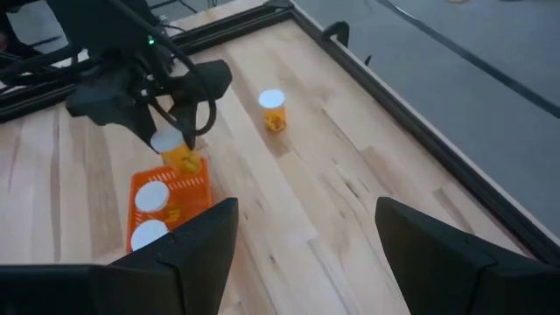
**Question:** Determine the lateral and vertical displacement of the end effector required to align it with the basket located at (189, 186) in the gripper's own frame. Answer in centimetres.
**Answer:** Left: 15.7 centimetres and down: 14.6 centimetres.

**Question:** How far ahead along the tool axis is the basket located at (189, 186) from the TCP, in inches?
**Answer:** Approximately 12.4 inches.

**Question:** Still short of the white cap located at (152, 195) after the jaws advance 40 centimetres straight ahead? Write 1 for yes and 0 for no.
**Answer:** 0

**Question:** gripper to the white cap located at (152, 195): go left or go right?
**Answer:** Left.

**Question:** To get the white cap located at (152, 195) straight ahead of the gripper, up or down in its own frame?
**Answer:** Down.

